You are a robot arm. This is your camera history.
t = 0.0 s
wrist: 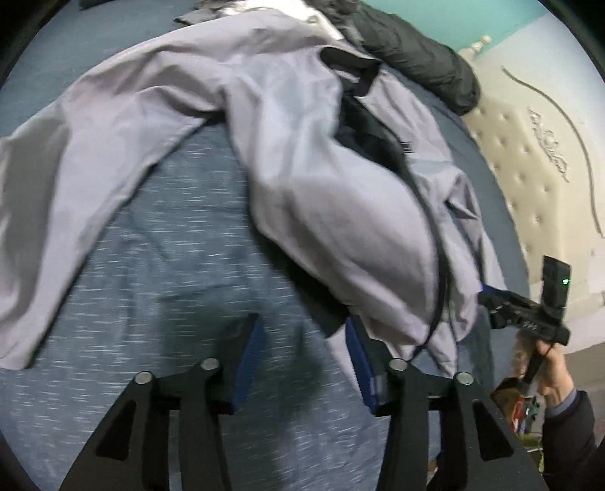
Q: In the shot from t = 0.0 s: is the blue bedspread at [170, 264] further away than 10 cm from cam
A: yes
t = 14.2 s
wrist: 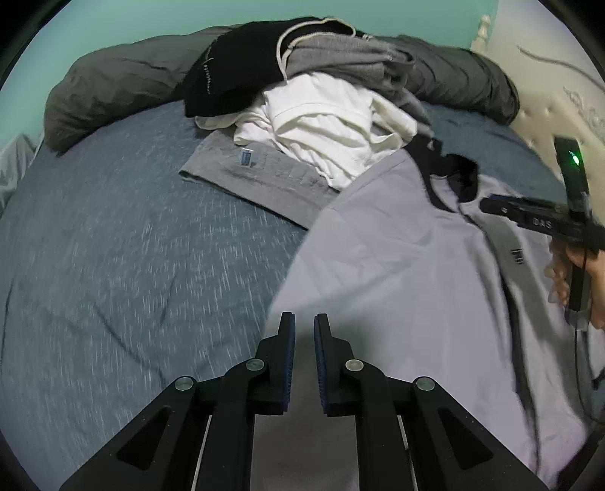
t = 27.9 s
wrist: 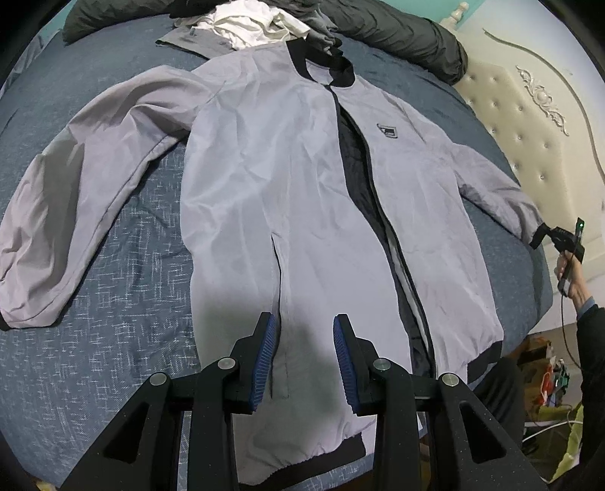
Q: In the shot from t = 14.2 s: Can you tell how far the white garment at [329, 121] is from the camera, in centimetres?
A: 24.8 cm
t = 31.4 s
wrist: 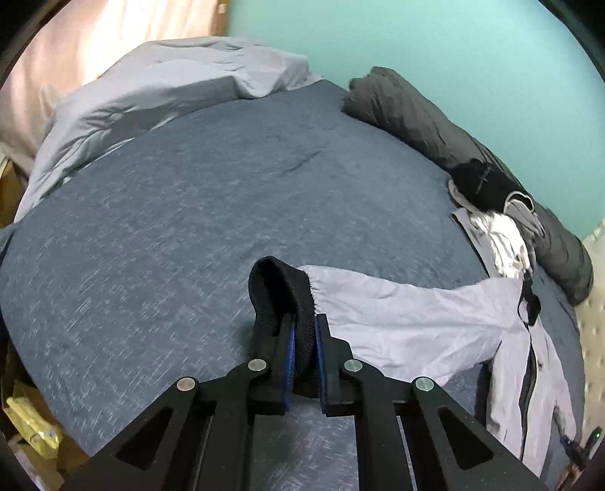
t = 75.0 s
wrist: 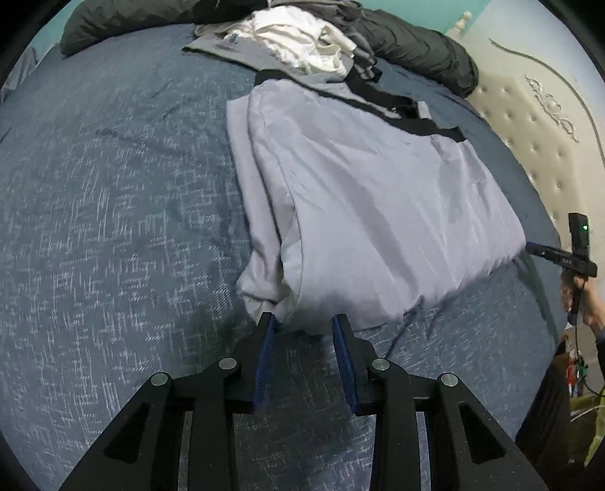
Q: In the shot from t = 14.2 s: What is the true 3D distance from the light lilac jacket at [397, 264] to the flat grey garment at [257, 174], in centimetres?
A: 18.0 cm
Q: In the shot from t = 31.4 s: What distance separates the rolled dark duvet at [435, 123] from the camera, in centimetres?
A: 71.0 cm
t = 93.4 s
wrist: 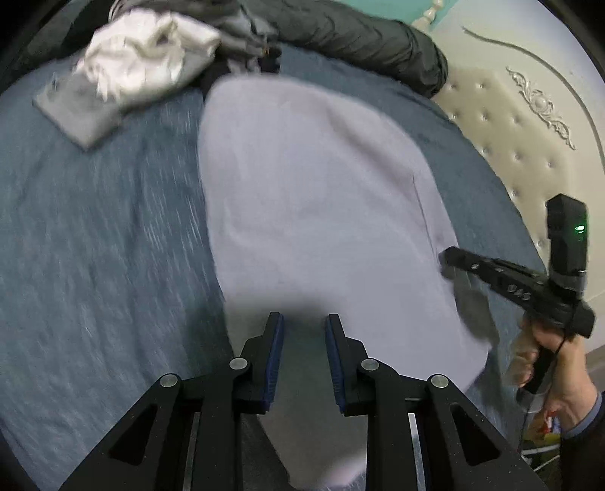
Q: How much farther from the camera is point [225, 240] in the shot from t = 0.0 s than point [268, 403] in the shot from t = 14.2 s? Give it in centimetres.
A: 12.6 cm
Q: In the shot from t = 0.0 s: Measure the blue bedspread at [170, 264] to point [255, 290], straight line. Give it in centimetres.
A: 7.1 cm
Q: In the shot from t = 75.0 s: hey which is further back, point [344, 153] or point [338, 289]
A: point [344, 153]
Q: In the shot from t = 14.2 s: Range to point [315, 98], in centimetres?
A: 24.4 cm
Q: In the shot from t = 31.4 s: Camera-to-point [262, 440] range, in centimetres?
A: 18.0 cm
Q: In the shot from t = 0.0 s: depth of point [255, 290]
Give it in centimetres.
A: 18.5 cm
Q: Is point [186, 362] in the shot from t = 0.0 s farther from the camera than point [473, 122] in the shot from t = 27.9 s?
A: no
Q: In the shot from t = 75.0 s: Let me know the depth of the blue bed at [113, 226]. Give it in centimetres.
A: 13.1 cm
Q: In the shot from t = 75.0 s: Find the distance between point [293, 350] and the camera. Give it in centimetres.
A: 15.4 cm
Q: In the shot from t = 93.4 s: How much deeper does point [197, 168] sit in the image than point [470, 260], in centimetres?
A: 3.4 cm
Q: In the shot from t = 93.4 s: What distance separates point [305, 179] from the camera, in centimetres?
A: 15.7 cm
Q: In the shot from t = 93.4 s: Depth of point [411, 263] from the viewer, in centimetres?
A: 16.3 cm
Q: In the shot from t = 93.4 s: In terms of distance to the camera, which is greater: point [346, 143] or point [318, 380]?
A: point [346, 143]
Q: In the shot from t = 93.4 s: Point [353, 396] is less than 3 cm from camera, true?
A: no
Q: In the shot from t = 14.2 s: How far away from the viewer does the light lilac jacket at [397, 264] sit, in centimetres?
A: 20.3 cm
